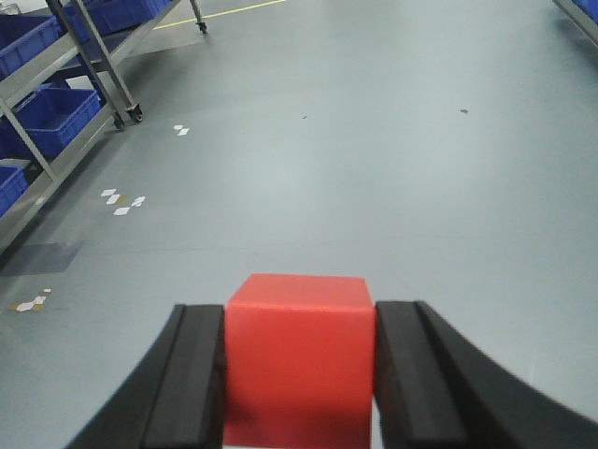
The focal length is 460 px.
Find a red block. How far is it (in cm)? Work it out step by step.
Position in the image: (300, 331)
Edge pixels: (228, 361), (372, 362)
Apparent size = √((372 - 228)² + (362 - 361)²) = 144 px
Physical size ≈ 3.3 cm
Depth = focal length · physical size / apparent size = 460 · 3.3 / 144 = 10.5 cm
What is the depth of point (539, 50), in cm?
234.4
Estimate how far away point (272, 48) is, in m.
3.178
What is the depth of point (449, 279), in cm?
137.3
